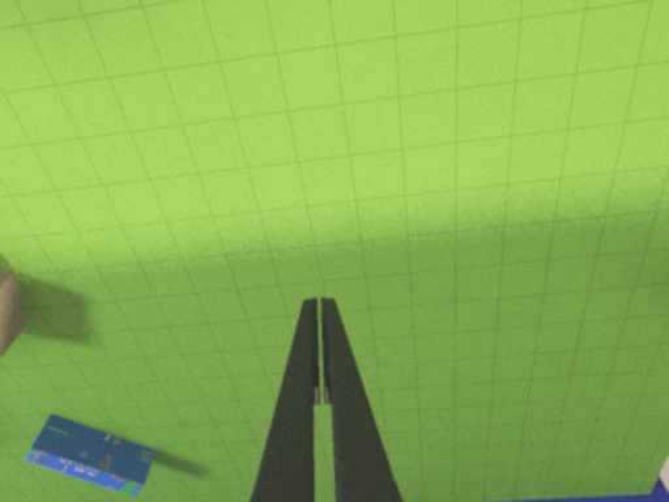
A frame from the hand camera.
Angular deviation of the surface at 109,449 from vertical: 0°
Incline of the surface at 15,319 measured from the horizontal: 90°
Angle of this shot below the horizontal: 54°
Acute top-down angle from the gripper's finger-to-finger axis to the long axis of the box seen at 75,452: 34°
